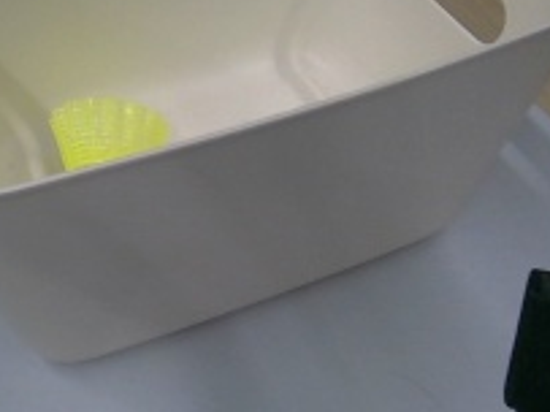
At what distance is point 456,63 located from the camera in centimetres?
19.9

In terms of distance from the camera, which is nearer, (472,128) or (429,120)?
(429,120)

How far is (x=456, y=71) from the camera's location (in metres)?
0.203

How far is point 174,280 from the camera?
23.3 cm

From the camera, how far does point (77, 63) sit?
0.338 m

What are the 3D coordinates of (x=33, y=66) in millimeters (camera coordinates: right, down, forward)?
(-138, -81, 324)

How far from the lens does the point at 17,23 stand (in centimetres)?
30.1

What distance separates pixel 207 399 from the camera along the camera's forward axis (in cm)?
27.0

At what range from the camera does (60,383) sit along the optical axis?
0.265 meters

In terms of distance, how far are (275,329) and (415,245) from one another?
9.4cm

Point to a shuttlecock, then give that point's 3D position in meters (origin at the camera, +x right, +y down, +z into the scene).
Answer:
(109,128), at (-0.087, -0.041, 0.301)

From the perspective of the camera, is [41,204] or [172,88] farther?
[172,88]

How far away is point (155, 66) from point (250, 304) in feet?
0.539

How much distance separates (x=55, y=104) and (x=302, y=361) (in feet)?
0.687

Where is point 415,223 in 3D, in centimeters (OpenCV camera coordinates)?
(6.5, 0.9, 30.0)

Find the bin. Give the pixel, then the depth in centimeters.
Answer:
[237, 226], 21.9 centimeters

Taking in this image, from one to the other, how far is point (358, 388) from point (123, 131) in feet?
0.567

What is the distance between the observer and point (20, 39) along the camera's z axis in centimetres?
30.8

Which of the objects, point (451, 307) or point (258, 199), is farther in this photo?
point (451, 307)
